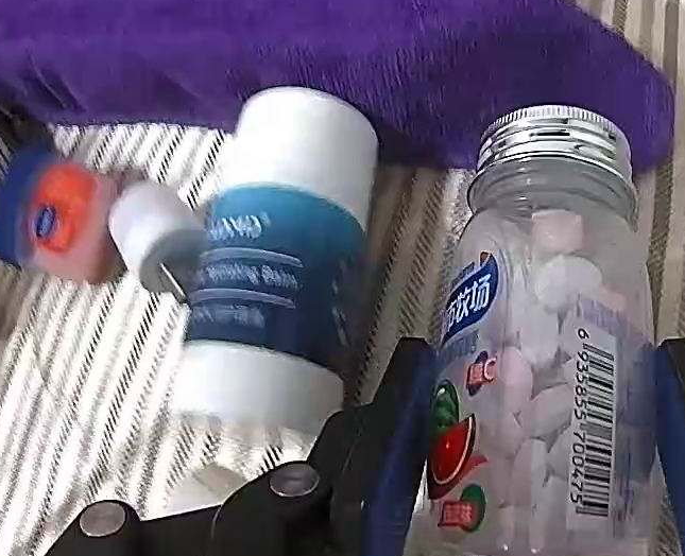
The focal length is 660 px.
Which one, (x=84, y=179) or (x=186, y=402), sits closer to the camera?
(x=186, y=402)

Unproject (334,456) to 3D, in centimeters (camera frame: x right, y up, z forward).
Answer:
(-0.2, -2.5, 8.9)

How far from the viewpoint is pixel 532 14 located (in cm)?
13.2

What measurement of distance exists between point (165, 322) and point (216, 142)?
0.185 ft

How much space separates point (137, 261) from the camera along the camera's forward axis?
0.159 m

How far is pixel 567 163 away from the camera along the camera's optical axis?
0.376 feet

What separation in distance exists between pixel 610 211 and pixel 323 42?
7.6 centimetres

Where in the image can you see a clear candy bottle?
(543, 371)

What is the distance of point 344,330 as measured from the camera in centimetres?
13.0

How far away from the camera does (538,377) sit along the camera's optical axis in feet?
0.321

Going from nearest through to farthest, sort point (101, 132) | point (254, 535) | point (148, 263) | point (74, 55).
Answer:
point (254, 535)
point (148, 263)
point (74, 55)
point (101, 132)

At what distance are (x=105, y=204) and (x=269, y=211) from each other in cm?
7.3

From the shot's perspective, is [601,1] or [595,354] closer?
[595,354]

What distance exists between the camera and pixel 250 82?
160 mm

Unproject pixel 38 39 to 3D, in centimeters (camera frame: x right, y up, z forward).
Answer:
(-10.6, 7.1, 19.1)

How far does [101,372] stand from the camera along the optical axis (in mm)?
173

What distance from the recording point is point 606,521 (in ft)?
0.289
